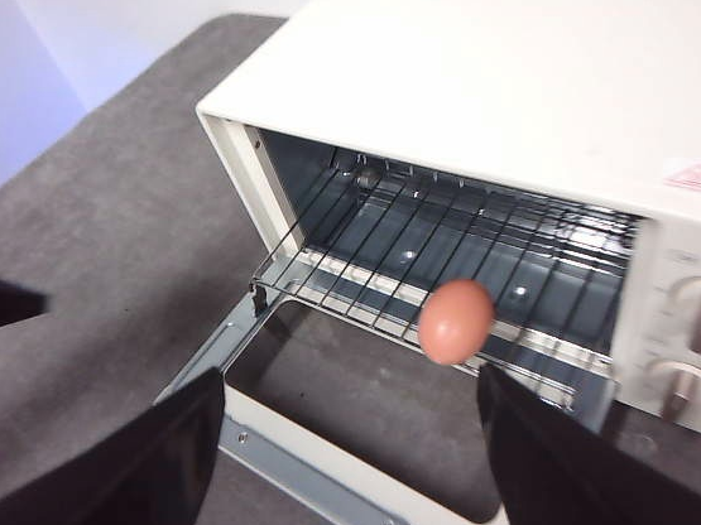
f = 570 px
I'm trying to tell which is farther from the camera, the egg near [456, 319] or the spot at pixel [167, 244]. The spot at pixel [167, 244].
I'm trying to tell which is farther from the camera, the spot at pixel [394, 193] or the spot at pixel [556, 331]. The spot at pixel [394, 193].
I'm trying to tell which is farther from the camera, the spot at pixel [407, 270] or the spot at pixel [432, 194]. The spot at pixel [432, 194].
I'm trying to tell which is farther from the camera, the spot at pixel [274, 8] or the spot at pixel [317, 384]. The spot at pixel [274, 8].
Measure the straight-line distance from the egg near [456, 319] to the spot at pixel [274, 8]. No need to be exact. 71 centimeters.
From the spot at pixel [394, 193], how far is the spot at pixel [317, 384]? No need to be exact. 19 centimeters.
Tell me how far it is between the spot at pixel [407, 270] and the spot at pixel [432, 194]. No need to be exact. 10 centimeters.
